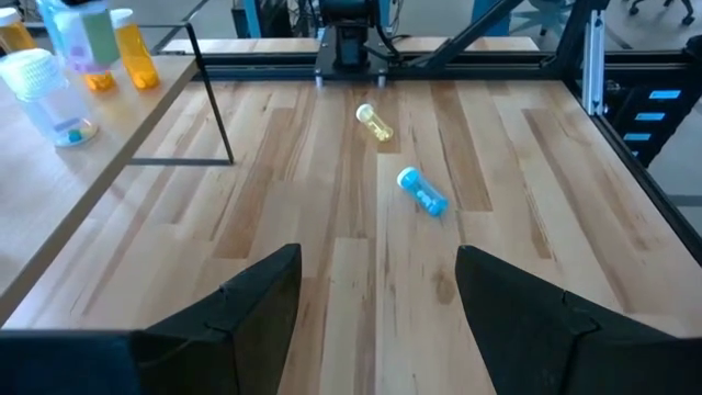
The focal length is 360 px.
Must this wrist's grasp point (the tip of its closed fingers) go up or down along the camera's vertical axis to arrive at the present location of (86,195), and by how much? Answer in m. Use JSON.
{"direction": "up", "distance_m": 0.022}

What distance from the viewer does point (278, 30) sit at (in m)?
1.965

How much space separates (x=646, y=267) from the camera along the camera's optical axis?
34.9cm

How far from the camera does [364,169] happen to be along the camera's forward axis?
1.516 feet

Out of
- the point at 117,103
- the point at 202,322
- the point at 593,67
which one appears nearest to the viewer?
the point at 202,322

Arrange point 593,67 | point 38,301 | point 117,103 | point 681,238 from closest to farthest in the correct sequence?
1. point 117,103
2. point 38,301
3. point 681,238
4. point 593,67

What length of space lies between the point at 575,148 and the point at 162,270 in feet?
1.741

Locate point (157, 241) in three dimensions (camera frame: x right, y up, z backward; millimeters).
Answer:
(-215, -45, -388)

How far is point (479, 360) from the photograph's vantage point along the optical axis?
0.961 ft

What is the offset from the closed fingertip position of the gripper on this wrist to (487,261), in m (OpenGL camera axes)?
(0.025, 0.003, 0.018)

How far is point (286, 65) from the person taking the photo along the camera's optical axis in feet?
2.119

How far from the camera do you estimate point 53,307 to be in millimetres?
336

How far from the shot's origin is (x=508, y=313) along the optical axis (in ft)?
0.257

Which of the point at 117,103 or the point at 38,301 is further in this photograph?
the point at 38,301

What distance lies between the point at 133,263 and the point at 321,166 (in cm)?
24.1

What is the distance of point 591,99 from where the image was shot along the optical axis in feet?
1.760

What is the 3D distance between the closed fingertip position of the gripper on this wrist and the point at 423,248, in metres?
0.272

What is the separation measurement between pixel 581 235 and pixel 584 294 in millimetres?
75

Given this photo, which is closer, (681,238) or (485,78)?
(681,238)

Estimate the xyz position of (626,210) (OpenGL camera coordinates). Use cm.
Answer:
(31.2, -1.1, -40.0)

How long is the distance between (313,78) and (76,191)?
46.3cm

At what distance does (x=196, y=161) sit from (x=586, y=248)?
481 millimetres

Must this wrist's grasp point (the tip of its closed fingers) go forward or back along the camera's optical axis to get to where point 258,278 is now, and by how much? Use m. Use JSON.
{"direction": "back", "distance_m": 0.030}

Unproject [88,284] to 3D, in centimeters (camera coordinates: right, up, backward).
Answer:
(-26.6, -8.4, -35.2)

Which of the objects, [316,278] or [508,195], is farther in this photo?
[508,195]

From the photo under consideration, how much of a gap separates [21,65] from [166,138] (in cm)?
28.5

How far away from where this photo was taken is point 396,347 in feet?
0.993
